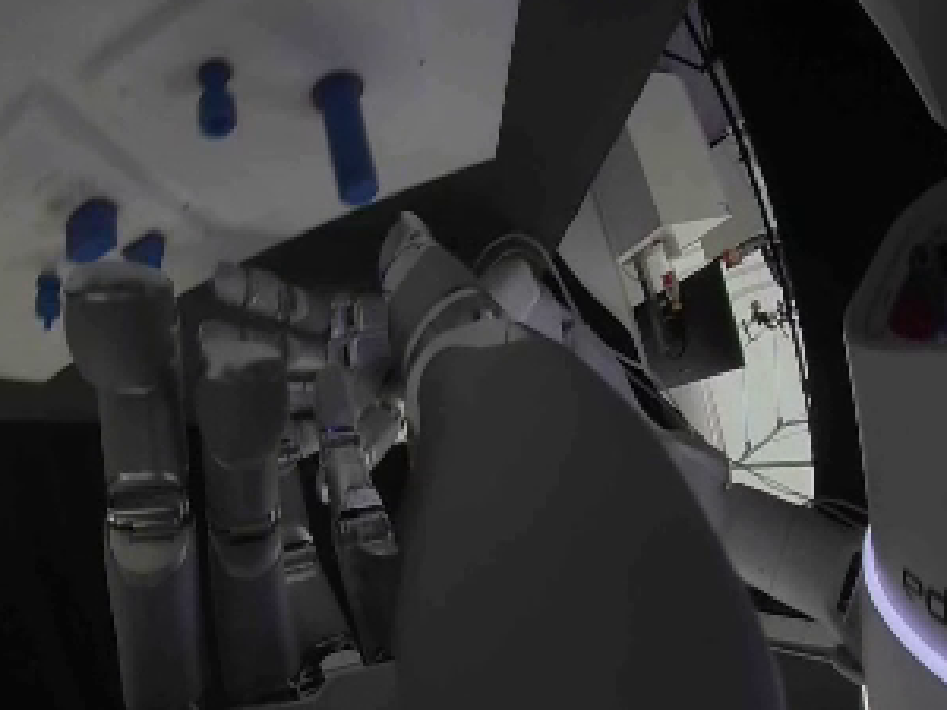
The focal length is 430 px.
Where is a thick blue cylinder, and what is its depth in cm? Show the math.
Position in the image: (339, 93)
Edges: (334, 73), (355, 204)
Span in the image = √((355 − 334)² + (204 − 73)²) = 133 px
True span ≈ 4.7 cm
Depth = focal length × true span ÷ span in the image = 430 × 4.7 ÷ 133 = 15.2 cm
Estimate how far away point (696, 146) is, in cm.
150.3
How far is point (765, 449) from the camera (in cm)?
296.8
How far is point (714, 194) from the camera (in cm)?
148.9
